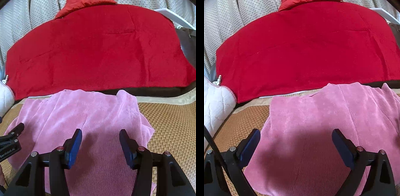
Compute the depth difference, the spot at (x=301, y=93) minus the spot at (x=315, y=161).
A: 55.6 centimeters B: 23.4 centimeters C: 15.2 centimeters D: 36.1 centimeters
B
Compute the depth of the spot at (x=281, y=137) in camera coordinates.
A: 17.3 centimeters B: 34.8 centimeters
A
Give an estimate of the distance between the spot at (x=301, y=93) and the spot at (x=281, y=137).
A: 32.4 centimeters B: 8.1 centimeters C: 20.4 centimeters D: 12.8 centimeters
C
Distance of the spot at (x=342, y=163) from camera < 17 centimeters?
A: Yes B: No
A
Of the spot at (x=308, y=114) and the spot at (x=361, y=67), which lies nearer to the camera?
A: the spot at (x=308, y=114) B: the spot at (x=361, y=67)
A
